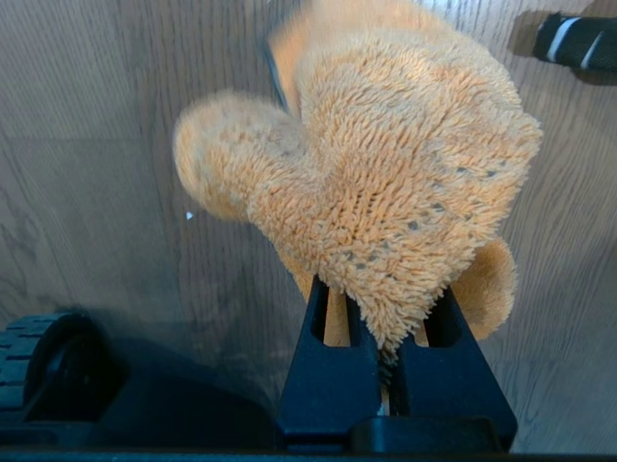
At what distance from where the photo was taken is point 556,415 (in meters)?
0.606

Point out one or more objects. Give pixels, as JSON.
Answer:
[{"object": "fluffy orange cloth", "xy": [376, 186]}]

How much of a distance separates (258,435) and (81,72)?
17.35 inches

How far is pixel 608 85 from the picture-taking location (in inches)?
14.51

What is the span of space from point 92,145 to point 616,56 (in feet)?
1.463

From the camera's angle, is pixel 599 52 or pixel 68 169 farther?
pixel 68 169

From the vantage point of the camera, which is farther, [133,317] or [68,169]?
[133,317]

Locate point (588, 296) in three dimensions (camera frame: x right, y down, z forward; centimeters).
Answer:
(35.1, 8.3, 49.1)

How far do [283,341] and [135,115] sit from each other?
1.043ft

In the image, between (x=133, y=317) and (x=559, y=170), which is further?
(x=133, y=317)

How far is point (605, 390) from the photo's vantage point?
0.576m

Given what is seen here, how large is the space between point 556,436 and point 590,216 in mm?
410

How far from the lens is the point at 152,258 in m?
0.479

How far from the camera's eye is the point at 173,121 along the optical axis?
40.0 centimetres

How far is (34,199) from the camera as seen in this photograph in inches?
17.54

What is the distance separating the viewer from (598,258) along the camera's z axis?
0.463 m

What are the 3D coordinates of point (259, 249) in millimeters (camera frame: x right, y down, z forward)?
(-56, 20, 469)

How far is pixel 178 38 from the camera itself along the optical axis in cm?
36.3
